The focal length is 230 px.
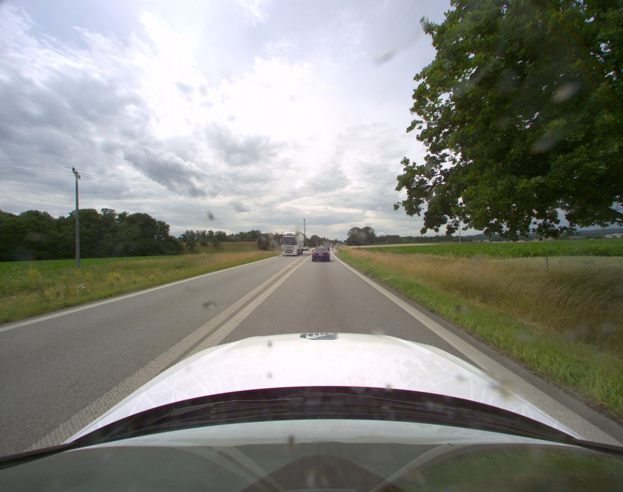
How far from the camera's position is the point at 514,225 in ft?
31.2

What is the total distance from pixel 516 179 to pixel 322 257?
59.8 feet

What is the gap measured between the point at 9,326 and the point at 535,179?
1017 cm

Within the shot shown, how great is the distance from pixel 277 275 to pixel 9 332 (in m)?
8.63

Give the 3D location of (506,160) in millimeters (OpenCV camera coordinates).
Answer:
(3835, -1669, 4680)

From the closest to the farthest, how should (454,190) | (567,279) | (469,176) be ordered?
1. (469,176)
2. (454,190)
3. (567,279)

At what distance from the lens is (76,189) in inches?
1100

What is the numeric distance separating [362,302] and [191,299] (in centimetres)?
496

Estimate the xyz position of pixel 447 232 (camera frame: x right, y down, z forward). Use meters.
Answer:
(5.25, -0.47, 9.32)

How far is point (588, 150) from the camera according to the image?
144 inches

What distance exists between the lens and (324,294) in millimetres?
7061

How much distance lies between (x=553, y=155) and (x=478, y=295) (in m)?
4.48

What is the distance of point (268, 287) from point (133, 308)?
3868mm

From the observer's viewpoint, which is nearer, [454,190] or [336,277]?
[454,190]

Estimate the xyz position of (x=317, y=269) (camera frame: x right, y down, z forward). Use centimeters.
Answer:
(10, 156, 1461)

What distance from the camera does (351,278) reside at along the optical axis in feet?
35.3

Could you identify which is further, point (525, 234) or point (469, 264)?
point (469, 264)

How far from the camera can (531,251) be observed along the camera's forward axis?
832 inches

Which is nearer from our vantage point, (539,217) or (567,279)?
(567,279)

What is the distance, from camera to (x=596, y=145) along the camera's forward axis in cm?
350

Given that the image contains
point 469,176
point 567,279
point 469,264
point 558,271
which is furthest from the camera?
point 469,264

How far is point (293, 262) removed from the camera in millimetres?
22231

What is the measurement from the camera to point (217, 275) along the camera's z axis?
12416mm
